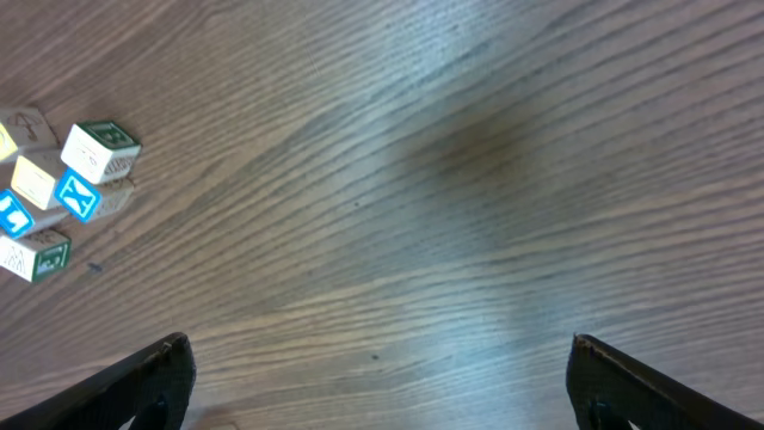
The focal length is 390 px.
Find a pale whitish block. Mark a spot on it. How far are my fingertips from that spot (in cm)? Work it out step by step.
Where the fingertips would meet: at (377, 355), depth ≈ 9.5 cm
Pale whitish block: at (41, 167), depth ≈ 26.7 cm
Ahead = object depth − fingertip depth = 26.7 − 9.5 = 17.2 cm
Right of the fingertips ≈ -23.5 cm
Down from the fingertips ≈ -6.7 cm
Straight-line distance = √(ahead² + right² + down²) = √(17.2² + (-23.5)² + (-6.7)²) = 29.9 cm
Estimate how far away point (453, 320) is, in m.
0.274
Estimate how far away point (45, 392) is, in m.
0.389
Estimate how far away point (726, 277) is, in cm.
23.0
